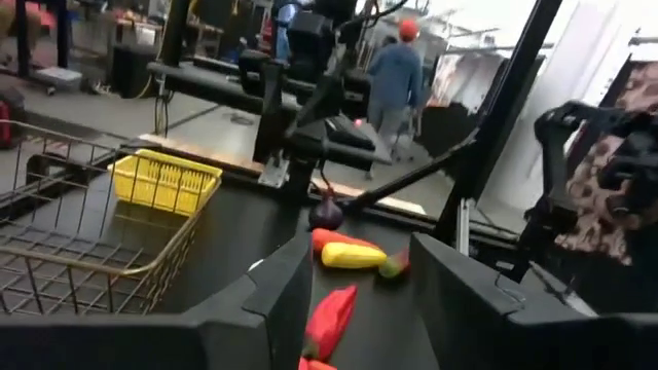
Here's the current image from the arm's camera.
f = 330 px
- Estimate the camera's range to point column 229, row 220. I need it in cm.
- approx. 58.3 cm
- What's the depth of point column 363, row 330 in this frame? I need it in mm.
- approx. 430 mm
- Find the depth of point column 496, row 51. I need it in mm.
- approx. 3995 mm
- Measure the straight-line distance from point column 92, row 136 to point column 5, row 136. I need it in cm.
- approx. 58.3 cm
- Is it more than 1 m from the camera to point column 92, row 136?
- yes
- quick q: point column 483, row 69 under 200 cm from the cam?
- no
